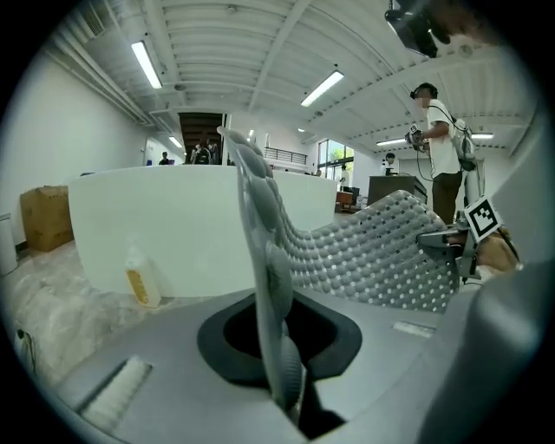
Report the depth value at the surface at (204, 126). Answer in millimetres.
3007 millimetres
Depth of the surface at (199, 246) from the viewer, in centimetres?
45.6 centimetres
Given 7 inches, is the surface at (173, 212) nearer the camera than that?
no
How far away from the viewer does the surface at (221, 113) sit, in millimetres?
2650 millimetres
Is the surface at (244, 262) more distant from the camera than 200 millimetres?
yes
